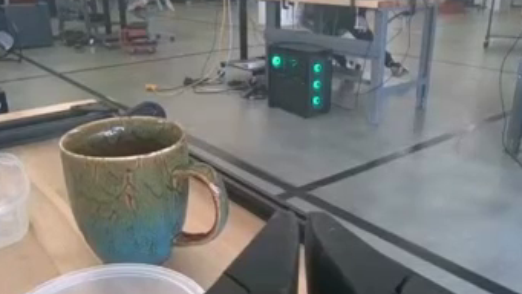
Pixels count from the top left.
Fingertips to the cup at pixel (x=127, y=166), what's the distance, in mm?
272 mm.
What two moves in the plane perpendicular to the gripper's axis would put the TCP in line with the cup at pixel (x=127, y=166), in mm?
102 mm left, 74 mm down.
